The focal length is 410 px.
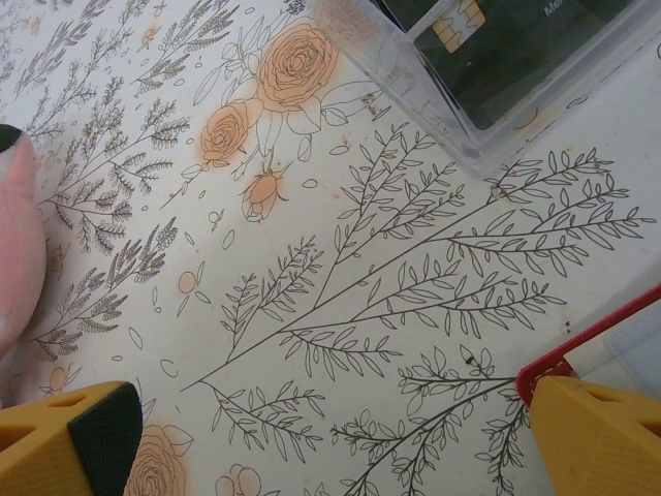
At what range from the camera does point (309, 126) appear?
15.3cm

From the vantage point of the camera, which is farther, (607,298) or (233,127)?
(233,127)

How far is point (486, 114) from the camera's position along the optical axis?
0.357 feet

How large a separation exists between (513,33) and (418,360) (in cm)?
8.9

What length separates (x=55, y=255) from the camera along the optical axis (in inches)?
8.53

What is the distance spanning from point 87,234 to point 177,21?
0.395 ft

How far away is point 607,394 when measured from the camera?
0.079 m

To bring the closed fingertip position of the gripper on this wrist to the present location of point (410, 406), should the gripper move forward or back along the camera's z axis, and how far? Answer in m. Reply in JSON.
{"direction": "forward", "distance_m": 0.020}

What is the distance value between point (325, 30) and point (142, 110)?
10.9cm

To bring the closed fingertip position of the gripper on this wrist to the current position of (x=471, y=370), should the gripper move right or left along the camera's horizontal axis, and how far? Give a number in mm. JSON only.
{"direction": "right", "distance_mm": 37}

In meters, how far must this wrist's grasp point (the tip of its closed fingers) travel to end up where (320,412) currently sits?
0.036

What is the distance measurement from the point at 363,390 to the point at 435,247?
0.047 meters

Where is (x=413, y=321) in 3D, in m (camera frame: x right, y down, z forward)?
(0.025, 0.021, 0.118)

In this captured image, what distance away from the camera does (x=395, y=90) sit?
136 millimetres

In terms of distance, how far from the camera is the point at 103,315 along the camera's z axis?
18.6 centimetres

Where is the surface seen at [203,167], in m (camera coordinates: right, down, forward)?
(-0.053, -0.035, 0.176)

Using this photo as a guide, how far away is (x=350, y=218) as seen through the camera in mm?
136

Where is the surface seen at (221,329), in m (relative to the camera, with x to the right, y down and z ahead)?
(-0.039, 0.030, 0.151)

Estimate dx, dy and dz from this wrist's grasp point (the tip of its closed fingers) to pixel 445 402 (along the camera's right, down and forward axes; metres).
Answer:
(0.030, 0.007, 0.016)

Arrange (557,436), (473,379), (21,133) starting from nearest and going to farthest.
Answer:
(557,436)
(473,379)
(21,133)

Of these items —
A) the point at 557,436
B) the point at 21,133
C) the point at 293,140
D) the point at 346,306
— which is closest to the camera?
the point at 557,436

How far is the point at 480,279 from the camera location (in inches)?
4.41

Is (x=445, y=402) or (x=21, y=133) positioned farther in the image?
(x=21, y=133)

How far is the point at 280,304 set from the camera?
141 mm

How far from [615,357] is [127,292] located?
18.0 cm

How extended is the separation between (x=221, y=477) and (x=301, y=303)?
65mm
